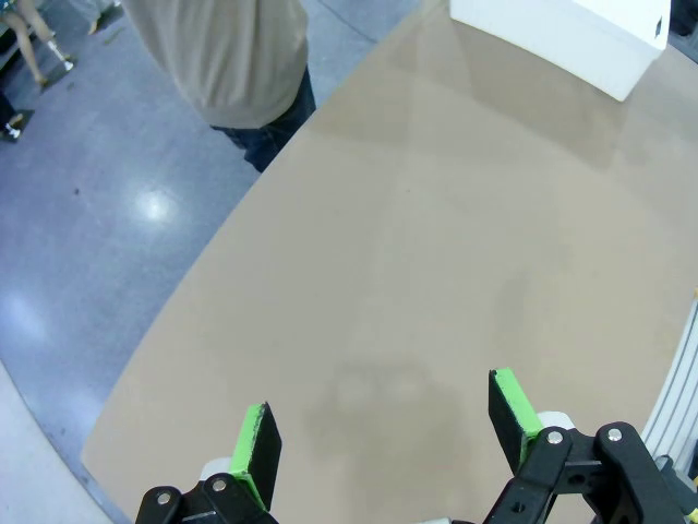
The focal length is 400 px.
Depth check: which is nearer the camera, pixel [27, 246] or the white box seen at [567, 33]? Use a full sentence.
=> Between pixel [27, 246] and the white box seen at [567, 33], the lens is nearest to the white box seen at [567, 33].
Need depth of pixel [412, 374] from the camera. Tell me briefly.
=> The depth of pixel [412, 374] is 43.1 cm.
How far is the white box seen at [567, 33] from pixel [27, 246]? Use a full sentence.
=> From the white box seen at [567, 33] to pixel [27, 246] it is 249.5 cm.
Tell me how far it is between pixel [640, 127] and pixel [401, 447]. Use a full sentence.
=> The real-world distance between pixel [640, 127] and pixel [401, 447] is approximately 58.6 cm.
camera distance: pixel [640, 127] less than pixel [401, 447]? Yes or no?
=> No.
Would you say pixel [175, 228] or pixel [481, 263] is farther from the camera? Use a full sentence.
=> Of pixel [175, 228] and pixel [481, 263], the more remote from the camera is pixel [175, 228].
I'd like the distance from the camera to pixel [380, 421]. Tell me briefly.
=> Pixel [380, 421] is at a depth of 42.0 cm.
